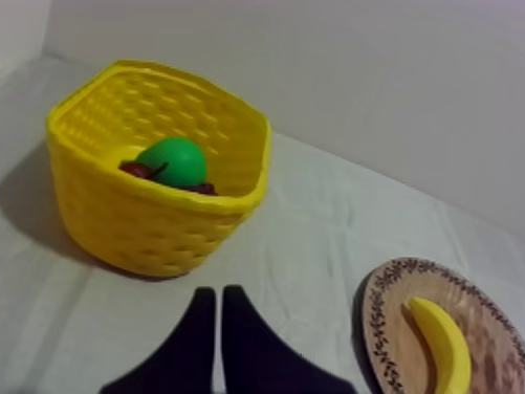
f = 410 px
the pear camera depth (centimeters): 42.2
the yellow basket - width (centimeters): 19.1
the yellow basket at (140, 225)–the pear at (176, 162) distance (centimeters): 12.1
